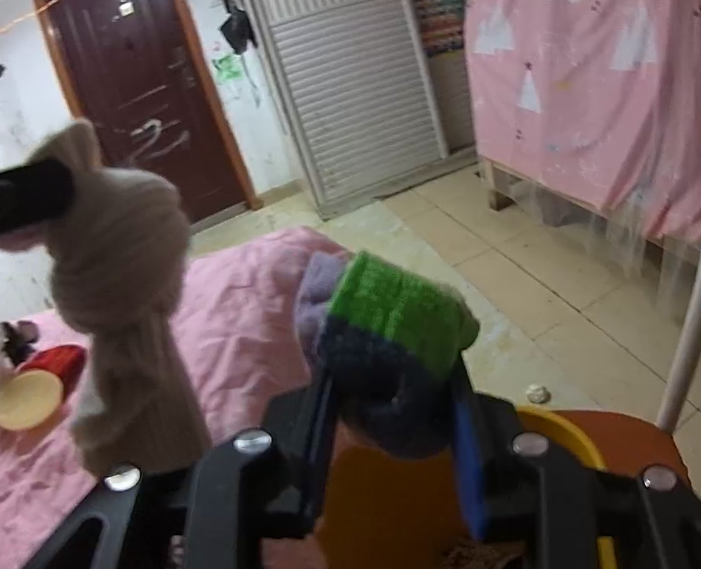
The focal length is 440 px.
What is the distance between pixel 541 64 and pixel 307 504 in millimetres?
1456

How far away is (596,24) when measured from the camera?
0.922m

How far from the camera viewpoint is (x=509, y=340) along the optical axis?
119.9cm

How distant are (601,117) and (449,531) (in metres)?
1.148

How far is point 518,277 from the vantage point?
1407 millimetres

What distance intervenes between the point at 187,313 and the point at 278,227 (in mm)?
2067

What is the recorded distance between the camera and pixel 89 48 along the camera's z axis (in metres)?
1.958

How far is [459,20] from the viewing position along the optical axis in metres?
1.933

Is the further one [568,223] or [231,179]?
[231,179]

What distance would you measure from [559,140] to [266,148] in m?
1.833

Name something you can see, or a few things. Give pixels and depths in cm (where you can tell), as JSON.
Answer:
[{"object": "yellow bin", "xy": [565, 436]}, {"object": "pink-covered table", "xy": [234, 310], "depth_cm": 30.6}]

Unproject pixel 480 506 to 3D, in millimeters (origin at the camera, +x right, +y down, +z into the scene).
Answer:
(22, 40, 68)

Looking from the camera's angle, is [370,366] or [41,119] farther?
[41,119]

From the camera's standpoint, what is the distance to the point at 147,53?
6.894ft

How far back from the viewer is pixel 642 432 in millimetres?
439

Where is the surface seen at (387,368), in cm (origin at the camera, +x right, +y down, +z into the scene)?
(0.9, 2.0, 10.4)

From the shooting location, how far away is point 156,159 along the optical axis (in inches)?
95.09
